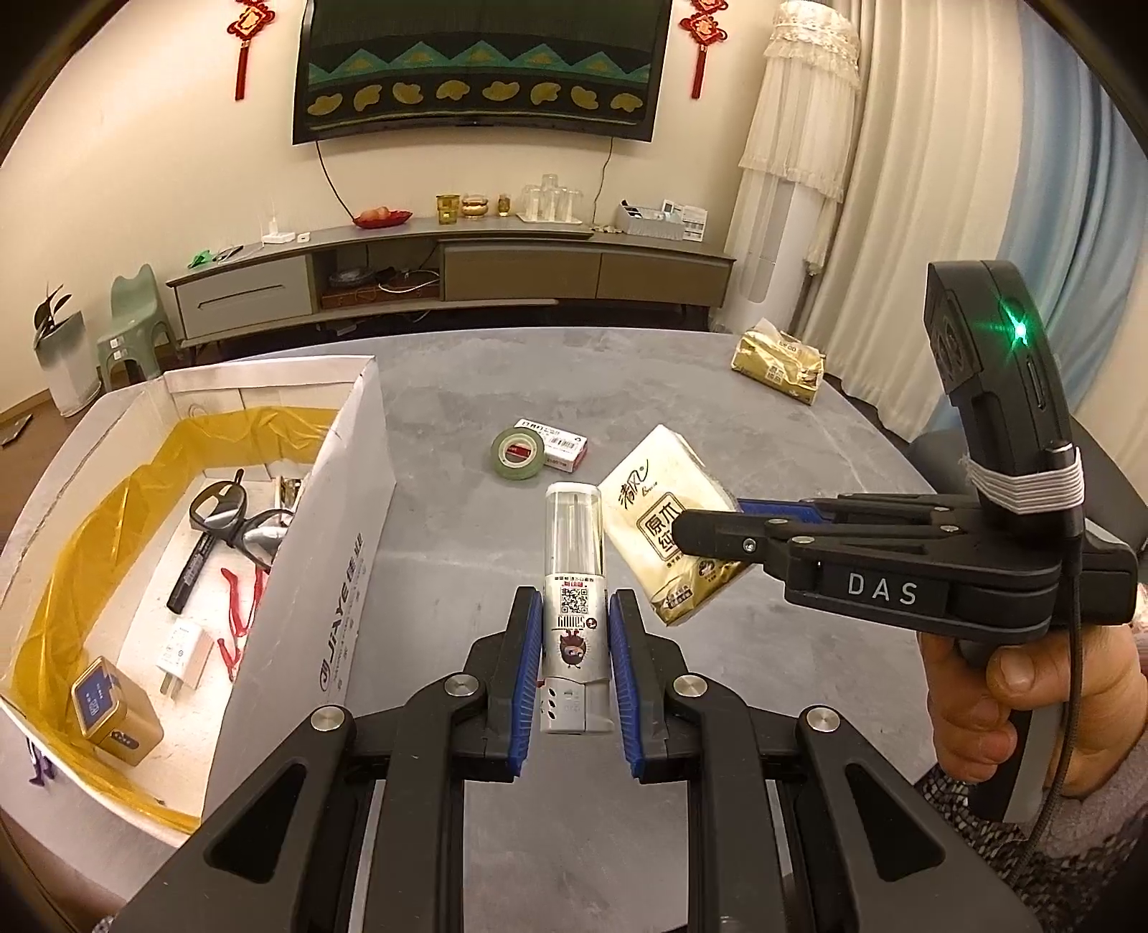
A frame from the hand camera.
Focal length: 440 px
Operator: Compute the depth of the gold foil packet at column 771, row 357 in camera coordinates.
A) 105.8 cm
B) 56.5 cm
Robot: B) 56.5 cm
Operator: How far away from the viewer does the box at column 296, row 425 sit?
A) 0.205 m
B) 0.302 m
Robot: B) 0.302 m
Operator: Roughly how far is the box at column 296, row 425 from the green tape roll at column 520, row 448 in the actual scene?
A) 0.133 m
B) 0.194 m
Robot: B) 0.194 m
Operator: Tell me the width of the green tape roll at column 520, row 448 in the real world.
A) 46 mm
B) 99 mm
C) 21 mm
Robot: A) 46 mm
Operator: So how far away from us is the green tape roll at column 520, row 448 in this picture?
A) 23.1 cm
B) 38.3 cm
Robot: B) 38.3 cm
